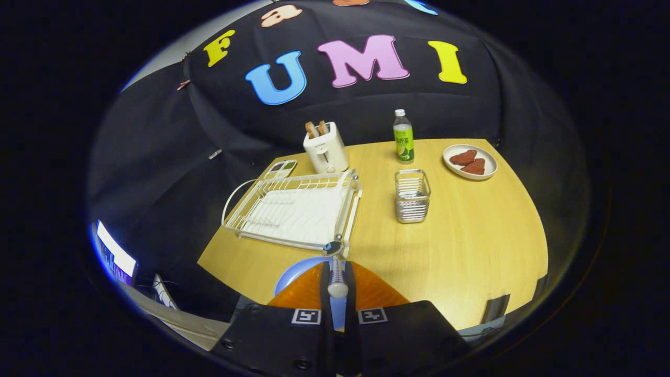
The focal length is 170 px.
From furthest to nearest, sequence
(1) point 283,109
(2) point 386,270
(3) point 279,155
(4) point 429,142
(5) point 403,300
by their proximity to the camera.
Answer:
1. (3) point 279,155
2. (1) point 283,109
3. (4) point 429,142
4. (2) point 386,270
5. (5) point 403,300

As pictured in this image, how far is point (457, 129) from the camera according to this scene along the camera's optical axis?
25.40 inches

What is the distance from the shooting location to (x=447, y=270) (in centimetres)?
25.0

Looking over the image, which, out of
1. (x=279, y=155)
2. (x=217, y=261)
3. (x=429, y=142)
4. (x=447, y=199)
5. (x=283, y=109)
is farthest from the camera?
(x=279, y=155)

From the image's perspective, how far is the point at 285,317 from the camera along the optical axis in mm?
57

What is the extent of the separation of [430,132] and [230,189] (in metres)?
1.238

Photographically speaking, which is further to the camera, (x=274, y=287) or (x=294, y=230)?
(x=294, y=230)

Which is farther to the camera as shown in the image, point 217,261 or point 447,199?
point 217,261

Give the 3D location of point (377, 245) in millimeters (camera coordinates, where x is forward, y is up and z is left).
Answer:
(359, -128, -83)

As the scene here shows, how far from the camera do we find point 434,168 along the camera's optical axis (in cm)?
49.5

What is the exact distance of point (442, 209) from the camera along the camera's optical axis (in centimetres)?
36.9

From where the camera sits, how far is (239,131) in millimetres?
853

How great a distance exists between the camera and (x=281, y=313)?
0.060m

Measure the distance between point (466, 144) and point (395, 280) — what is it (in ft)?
1.926

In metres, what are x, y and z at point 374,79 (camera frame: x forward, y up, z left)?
(0.560, 0.568, -0.148)

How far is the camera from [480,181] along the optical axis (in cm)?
38.2

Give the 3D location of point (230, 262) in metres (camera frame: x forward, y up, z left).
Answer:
(0.426, -0.246, 0.351)

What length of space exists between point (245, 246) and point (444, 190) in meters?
0.625

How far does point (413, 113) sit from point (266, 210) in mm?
777

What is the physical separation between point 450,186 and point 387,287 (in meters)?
0.439

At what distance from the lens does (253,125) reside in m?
0.821

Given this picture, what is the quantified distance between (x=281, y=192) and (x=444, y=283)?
0.597 m

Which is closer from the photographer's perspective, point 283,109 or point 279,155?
point 283,109
